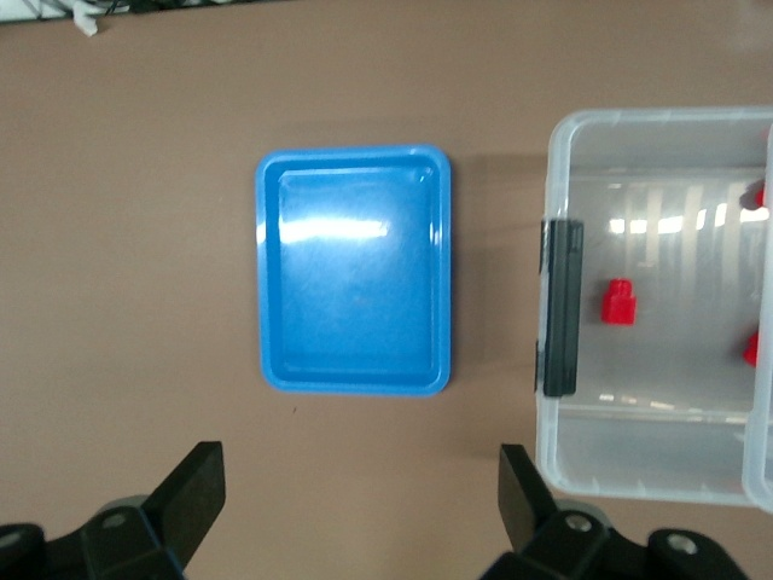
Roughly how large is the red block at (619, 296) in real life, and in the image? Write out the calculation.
Real size ≈ 6.0 cm
Edge pixels: (618, 324), (620, 277)
Apparent size = √((620 - 618)² + (324 - 277)²) = 47 px
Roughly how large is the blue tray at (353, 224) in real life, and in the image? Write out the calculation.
Real size ≈ 33.1 cm
Edge pixels: (353, 148), (353, 393)
Apparent size = 393 - 148 = 245 px
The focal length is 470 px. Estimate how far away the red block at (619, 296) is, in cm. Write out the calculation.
Distance = focal length × real size / apparent size = 470 × 6.0 / 47 = 60.0 cm
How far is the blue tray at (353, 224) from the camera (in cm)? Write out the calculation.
Distance = focal length × real size / apparent size = 470 × 33.1 / 245 = 63.5 cm
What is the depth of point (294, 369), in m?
0.68
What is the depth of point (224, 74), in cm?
65.6
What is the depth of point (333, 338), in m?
0.67
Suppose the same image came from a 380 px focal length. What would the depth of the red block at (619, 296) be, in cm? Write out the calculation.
Distance = focal length × real size / apparent size = 380 × 6.0 / 47 = 48.5 cm
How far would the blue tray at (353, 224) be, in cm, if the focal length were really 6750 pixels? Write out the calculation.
Distance = focal length × real size / apparent size = 6750 × 33.1 / 245 = 911.9 cm
